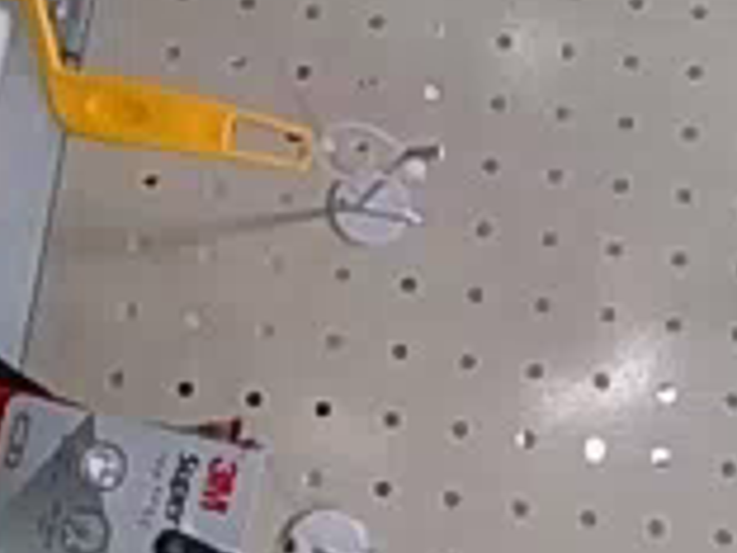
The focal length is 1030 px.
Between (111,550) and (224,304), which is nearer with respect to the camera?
(111,550)

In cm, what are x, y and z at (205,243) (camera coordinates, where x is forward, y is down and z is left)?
(43.3, -1.4, 7.1)

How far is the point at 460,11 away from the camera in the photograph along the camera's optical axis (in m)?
0.469

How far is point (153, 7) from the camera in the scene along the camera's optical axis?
0.450 metres

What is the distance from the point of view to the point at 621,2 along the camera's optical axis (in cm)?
48.1

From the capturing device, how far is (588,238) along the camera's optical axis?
457 millimetres

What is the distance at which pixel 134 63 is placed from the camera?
44.4cm

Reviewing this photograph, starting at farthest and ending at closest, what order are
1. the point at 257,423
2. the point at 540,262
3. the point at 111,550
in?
the point at 540,262
the point at 257,423
the point at 111,550

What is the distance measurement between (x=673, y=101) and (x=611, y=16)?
47mm

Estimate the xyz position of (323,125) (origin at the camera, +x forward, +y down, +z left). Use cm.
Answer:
(45.0, -6.6, 2.1)

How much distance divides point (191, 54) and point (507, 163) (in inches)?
5.78

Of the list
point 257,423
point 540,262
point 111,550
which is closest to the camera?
point 111,550

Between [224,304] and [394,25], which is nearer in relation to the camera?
[224,304]

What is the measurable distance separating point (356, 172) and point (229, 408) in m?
0.116

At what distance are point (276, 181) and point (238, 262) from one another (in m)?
0.039

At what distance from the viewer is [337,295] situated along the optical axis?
0.436m

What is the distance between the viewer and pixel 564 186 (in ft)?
1.509

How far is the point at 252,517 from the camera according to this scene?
16.30 inches

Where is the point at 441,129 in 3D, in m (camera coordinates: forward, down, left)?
(0.457, -0.064, -0.030)

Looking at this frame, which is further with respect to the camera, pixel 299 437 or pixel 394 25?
pixel 394 25

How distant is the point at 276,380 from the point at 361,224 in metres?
0.076

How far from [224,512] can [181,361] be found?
10.9 cm

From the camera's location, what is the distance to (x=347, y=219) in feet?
1.450
